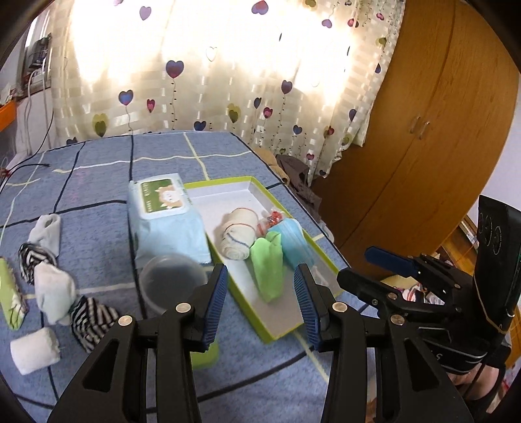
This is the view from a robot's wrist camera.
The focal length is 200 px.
Question: Splitting the picture with one vertical line so the wooden wardrobe at [399, 193] and the blue face mask at [297, 252] land on different sides, which side gets the blue face mask at [297, 252]: left or right?
Answer: Left.

Question: In the camera image, which way should you move to go from the white roll at [239, 229] toward the wooden wardrobe at [399, 193], right or left?
Answer: Right.

